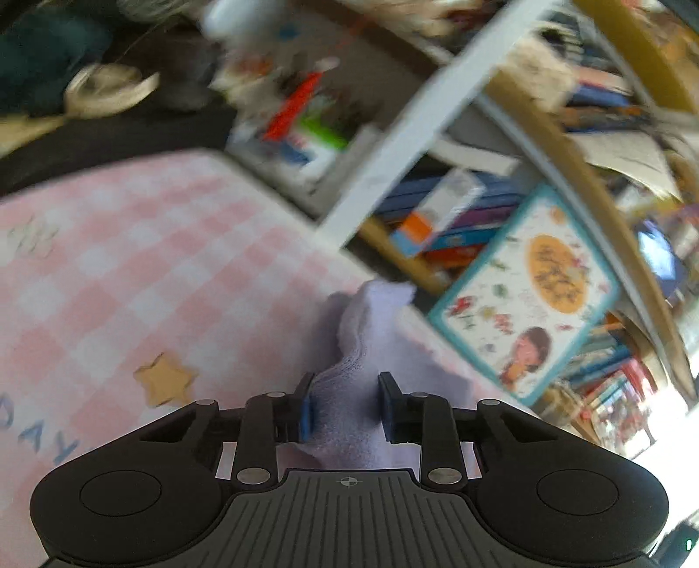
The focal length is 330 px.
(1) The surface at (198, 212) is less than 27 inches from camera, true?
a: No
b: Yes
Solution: b
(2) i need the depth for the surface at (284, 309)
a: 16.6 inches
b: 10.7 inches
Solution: b
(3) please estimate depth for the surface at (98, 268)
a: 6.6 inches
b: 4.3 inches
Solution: a
